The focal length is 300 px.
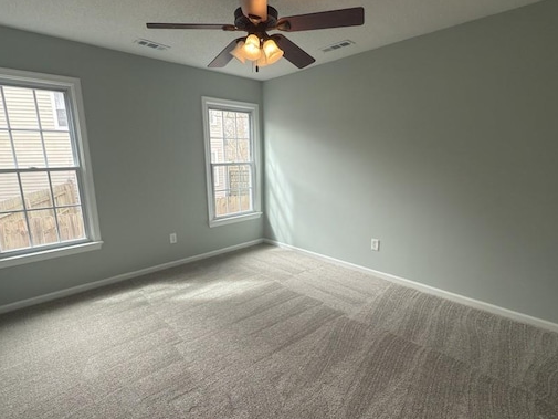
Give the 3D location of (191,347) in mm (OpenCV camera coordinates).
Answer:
(-653, 1033, 2175)

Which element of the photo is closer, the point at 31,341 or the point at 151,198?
the point at 31,341

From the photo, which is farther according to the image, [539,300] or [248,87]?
[248,87]

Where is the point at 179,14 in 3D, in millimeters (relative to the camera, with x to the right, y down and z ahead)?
(-771, -1497, 2325)

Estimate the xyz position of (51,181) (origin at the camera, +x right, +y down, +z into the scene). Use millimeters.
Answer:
(-2208, -264, 2838)

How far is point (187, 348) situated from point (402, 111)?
2883mm

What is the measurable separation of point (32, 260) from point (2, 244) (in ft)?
0.88

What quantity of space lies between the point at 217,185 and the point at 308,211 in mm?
1324

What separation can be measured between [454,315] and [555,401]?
920 millimetres

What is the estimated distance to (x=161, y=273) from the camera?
11.6 feet

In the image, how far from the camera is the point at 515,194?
2456mm

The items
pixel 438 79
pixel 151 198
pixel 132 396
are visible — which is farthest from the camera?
pixel 151 198

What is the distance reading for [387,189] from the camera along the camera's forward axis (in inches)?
127

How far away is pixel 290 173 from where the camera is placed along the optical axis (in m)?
4.21

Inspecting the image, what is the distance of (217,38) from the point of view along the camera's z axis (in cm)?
274

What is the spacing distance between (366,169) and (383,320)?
5.30 feet

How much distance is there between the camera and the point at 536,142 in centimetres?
232

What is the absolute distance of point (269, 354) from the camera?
210 centimetres

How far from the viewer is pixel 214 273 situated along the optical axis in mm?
3544

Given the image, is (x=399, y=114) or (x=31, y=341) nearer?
(x=31, y=341)

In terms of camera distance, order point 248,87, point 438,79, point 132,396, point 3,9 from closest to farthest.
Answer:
point 132,396
point 3,9
point 438,79
point 248,87

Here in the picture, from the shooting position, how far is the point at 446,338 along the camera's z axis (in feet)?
7.54

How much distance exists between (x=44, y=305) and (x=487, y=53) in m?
4.49
